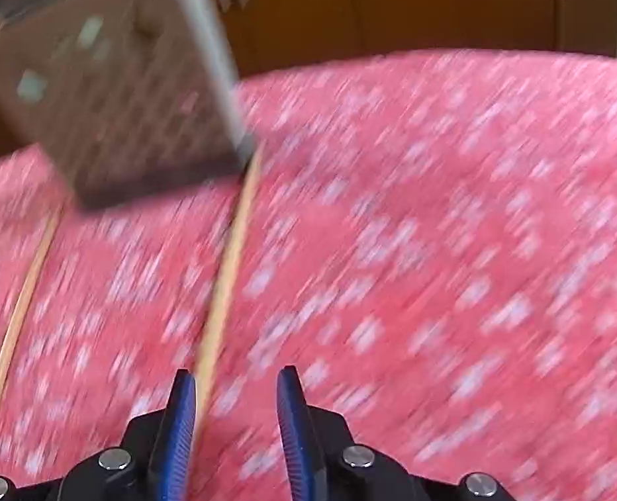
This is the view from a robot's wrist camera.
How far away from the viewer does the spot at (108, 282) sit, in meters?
0.203 meters
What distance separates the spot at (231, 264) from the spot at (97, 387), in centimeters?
8.8 centimeters
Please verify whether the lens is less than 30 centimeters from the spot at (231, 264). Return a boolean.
true
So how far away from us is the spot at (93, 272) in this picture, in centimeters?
21.1 centimeters
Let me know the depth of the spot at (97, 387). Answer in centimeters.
15.9 centimeters
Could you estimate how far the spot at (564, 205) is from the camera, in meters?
0.193 meters
